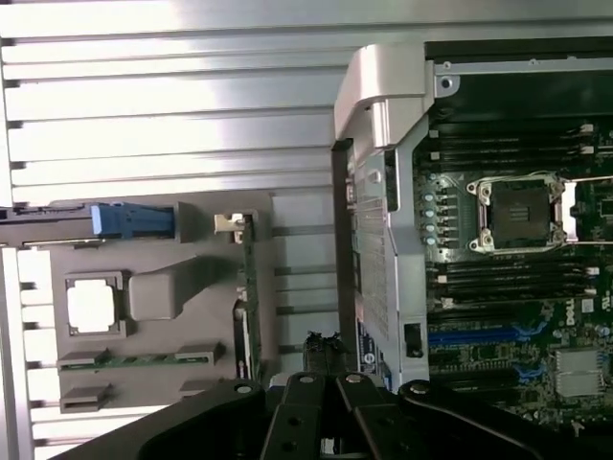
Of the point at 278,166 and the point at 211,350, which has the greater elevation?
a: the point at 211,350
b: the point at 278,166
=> a
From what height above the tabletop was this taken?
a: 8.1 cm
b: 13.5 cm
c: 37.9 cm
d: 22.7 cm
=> c
